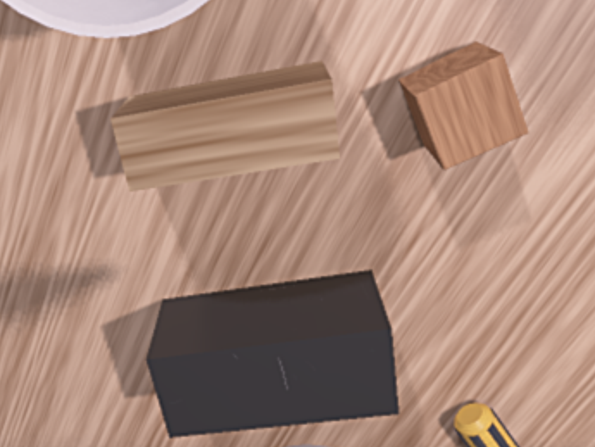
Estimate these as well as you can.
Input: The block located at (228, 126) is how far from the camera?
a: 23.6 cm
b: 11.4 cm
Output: a
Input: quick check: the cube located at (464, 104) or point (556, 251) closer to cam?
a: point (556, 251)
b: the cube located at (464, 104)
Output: b
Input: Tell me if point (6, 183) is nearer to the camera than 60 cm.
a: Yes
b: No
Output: a
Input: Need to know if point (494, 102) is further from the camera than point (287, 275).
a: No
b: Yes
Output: a
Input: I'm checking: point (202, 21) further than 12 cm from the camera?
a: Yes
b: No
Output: a
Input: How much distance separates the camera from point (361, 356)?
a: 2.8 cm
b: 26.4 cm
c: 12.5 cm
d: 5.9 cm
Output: b
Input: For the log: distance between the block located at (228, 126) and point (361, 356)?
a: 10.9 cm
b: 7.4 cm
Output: a
